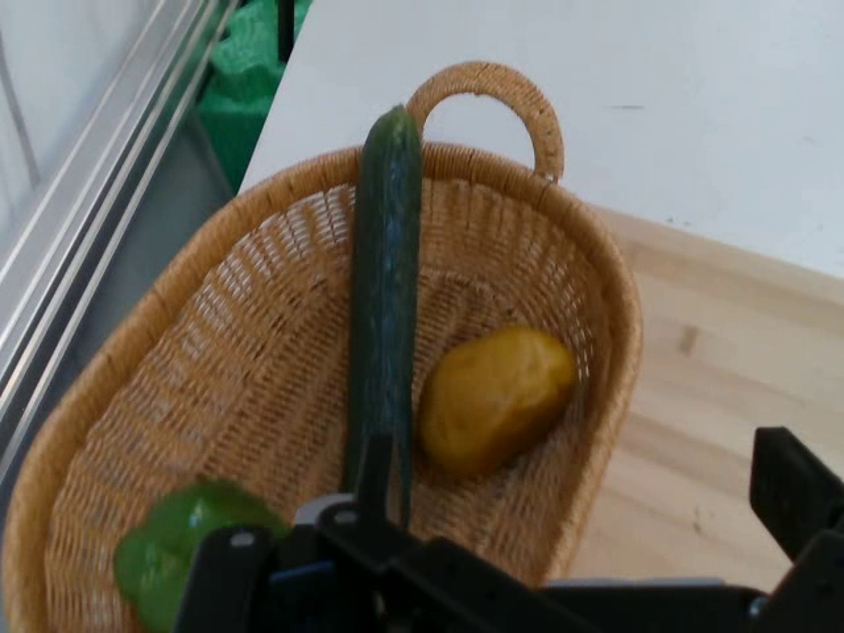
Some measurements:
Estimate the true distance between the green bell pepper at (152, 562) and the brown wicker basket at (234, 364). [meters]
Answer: 0.158 m
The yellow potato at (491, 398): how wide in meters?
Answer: 0.064 m
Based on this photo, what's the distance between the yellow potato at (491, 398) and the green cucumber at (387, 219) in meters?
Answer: 0.118 m
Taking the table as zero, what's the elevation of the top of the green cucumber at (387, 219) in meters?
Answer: 0.113 m
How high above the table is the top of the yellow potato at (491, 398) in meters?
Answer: 0.066 m
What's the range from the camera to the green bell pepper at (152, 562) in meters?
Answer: 0.348 m
